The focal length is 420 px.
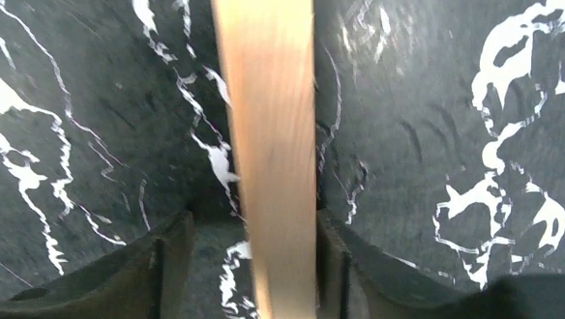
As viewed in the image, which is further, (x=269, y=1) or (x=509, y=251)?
(x=509, y=251)

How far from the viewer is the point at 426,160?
14.3 cm

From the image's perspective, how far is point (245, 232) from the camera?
6.11 inches

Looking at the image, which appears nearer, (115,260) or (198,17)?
(115,260)

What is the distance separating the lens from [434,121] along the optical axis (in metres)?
0.14

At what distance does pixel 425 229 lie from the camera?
16.0cm

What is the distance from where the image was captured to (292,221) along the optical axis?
0.415ft

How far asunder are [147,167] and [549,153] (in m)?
0.14

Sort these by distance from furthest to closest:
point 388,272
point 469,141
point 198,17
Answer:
point 469,141
point 198,17
point 388,272

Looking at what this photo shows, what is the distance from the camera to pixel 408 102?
0.428 feet

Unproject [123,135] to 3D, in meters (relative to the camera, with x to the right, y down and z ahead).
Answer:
(-0.050, -0.007, 0.131)

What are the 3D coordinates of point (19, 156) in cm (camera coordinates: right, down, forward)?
(-8.5, -0.1, 13.2)

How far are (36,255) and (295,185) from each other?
108mm

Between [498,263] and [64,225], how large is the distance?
0.559 ft

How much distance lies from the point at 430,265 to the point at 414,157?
5.5cm

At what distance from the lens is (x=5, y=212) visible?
0.14 meters

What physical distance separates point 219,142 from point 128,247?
0.04 metres

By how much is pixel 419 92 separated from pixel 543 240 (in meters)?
0.09

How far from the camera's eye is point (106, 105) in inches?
4.92

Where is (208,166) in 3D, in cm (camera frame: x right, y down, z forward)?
(-2.5, 0.2, 13.9)

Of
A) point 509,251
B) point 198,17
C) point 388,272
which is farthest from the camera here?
point 509,251

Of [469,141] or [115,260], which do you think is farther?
[469,141]

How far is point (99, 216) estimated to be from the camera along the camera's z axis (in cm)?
14.8
